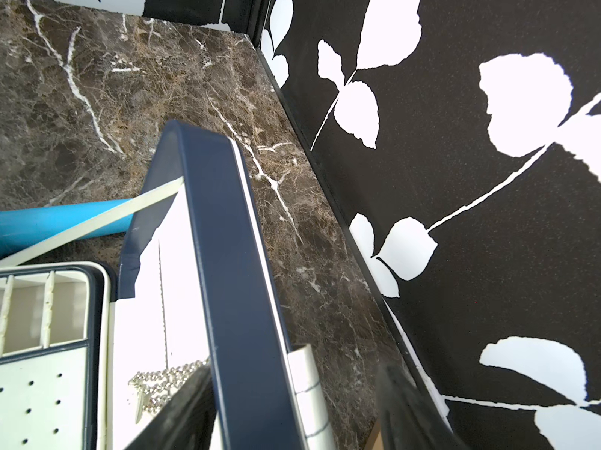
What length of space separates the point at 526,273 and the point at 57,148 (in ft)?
1.673

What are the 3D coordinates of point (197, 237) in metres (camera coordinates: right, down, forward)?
(-0.035, 0.004, 0.085)

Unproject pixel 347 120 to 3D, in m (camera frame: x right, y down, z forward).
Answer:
(0.071, -0.147, 0.390)

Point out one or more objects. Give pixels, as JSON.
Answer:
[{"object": "chain", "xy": [166, 379]}]

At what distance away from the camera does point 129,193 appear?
0.977ft

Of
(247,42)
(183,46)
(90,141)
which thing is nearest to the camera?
(90,141)

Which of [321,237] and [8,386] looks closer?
[8,386]

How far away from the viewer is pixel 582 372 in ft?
0.709

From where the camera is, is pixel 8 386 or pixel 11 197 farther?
pixel 11 197

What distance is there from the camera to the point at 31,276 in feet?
0.581

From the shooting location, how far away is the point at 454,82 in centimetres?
26.4

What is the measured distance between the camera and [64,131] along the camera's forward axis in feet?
0.983

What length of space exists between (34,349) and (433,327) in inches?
15.06

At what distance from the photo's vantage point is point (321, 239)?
1.257 feet

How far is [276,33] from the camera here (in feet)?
1.647

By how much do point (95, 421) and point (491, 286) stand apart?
351 mm

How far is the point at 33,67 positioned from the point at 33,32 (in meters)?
0.066

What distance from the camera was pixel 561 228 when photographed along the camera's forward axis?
0.709 feet
